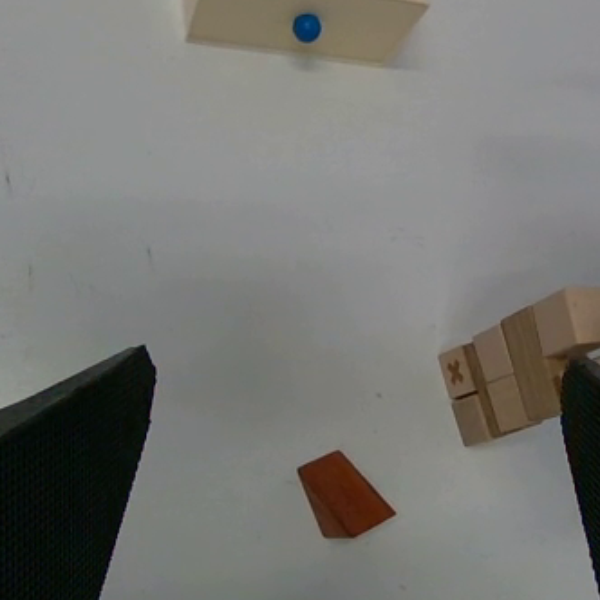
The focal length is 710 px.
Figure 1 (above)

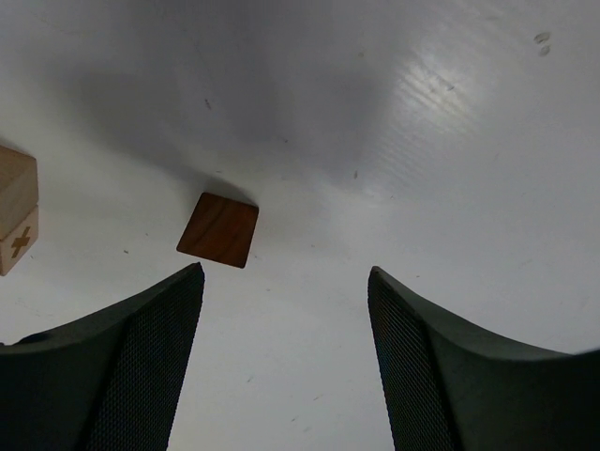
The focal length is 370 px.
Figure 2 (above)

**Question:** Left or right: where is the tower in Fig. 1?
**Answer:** right

